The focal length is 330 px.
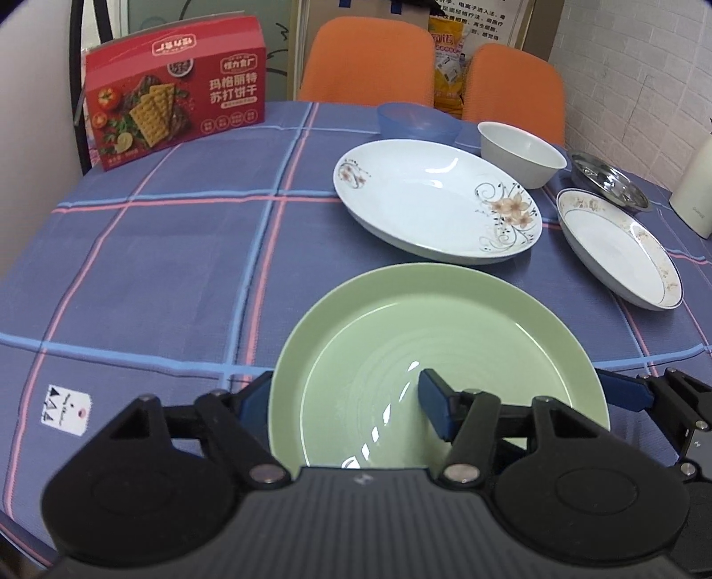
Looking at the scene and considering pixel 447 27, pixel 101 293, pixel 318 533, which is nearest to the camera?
pixel 318 533

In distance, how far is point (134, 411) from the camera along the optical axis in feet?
0.244

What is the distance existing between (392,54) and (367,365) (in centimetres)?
86.2

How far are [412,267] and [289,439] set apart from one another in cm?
10.8

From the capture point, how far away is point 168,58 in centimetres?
24.7

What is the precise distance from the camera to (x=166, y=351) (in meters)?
0.161

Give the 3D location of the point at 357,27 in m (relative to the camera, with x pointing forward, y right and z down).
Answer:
(0.666, -0.027, -0.712)

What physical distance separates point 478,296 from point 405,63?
80.4 centimetres

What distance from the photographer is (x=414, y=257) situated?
0.232 meters

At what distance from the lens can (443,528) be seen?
45 millimetres

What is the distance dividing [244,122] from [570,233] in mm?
392

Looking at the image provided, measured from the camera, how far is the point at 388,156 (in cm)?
29.8

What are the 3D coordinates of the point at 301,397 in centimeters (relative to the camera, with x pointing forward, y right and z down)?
(14.0, -2.9, 4.5)

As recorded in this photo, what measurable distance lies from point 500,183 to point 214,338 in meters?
0.280

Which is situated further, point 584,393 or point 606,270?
point 606,270

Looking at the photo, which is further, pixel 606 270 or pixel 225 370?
pixel 606 270

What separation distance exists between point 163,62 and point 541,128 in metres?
1.000

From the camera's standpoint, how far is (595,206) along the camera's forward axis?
31.2 centimetres

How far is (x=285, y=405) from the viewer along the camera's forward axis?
0.431ft

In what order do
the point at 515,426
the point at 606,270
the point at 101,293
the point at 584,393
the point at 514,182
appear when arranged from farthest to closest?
the point at 514,182 → the point at 606,270 → the point at 101,293 → the point at 584,393 → the point at 515,426

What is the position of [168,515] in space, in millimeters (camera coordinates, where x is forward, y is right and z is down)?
(41, -35, 38)

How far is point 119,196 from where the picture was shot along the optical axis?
0.251m

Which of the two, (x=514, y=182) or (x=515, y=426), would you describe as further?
(x=514, y=182)
